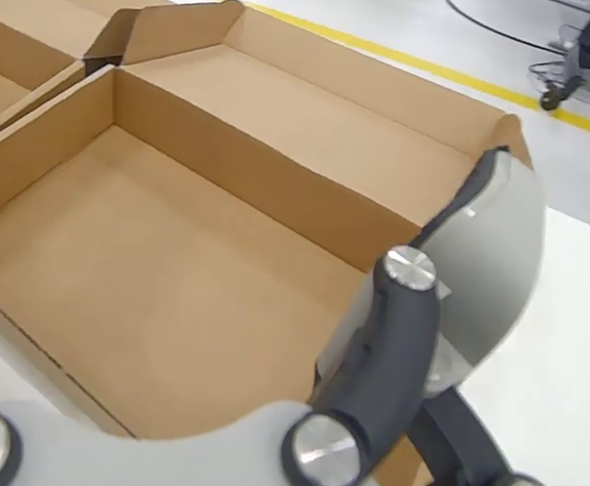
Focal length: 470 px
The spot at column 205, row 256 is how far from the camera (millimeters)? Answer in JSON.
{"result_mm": 369}
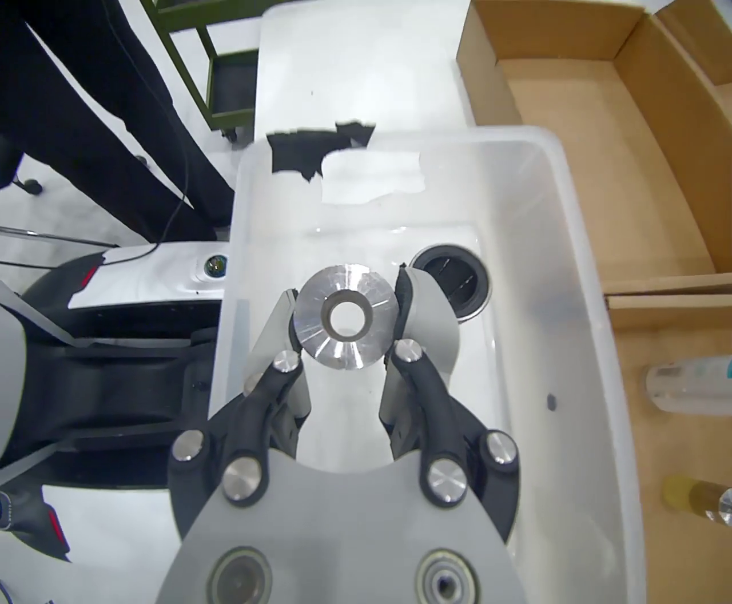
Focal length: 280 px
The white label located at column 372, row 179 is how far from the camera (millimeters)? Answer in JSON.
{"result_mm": 197}
